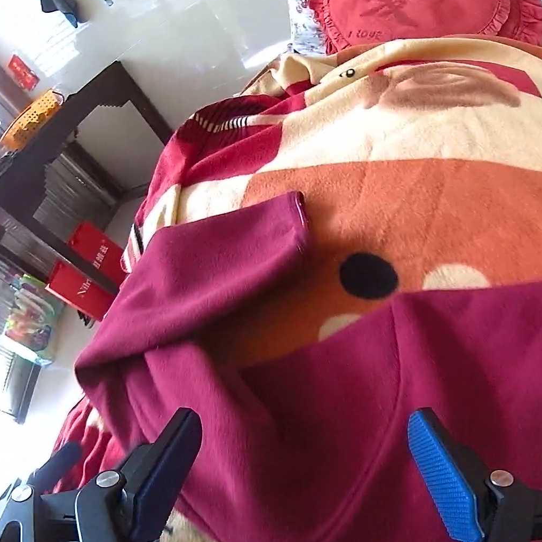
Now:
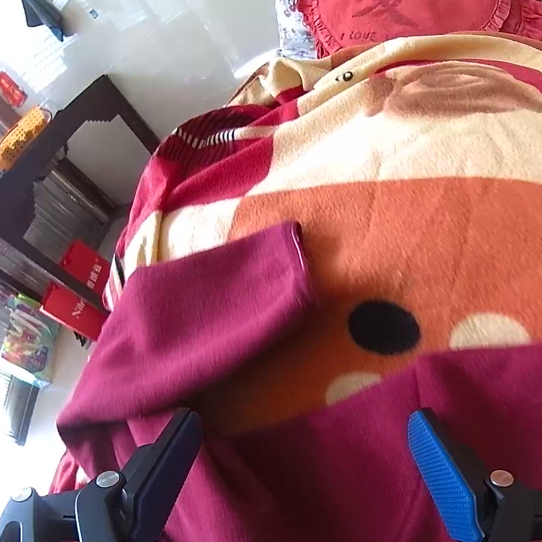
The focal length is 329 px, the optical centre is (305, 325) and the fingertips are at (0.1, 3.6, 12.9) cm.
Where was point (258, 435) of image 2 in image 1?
[260, 365]
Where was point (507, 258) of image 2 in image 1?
[471, 221]
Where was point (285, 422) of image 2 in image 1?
[283, 355]
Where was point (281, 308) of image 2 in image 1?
[284, 257]
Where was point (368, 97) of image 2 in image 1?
[367, 92]
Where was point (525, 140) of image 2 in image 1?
[497, 129]
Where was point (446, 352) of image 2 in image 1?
[418, 292]
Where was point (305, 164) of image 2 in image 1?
[309, 147]
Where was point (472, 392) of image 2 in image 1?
[440, 325]
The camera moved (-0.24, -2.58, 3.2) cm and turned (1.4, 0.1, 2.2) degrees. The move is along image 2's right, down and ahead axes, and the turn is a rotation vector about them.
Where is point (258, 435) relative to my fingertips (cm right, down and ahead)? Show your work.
In image 1: (260, 365)
Lens distortion: small
Corrected for the turn = (260, 365) rotated by (-1.4, -0.1, -2.2) degrees = (261, 375)
Parallax in y = 375 − 435 = -60 px
Pixels from centre = 375 − 325 = 50 px
Depth = (focal length × move down − pixels from centre × move ahead) / parallax = (329 × (-2.58) − 50 × 3.2) / (-60) = (-848.82 − 160) / (-60) = -1008.82 / (-60) = 16.8 cm
Right of the camera ≈ -2.5 cm
Down from the camera ≈ 5.9 cm
Offset = (right, down, depth) − fingertips = (-2.5, 5.9, 16.8) − (0.1, 3.6, 12.9) = (-2.6, 2.3, 3.9) cm
If I closed now, would that point be between the fingertips? no
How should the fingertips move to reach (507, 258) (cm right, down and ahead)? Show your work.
In image 1: (471, 221)
Lens distortion: too large to triangulate
Depth ≈ 12.4 cm
Right of the camera ≈ 9.0 cm
Down from the camera ≈ -3.0 cm
Offset = (right, down, depth) − fingertips = (9.0, -3.0, 12.4) − (0.1, 3.6, 12.9) = (8.9, -6.6, -0.5) cm
If I closed now, would that point be between the fingertips? no
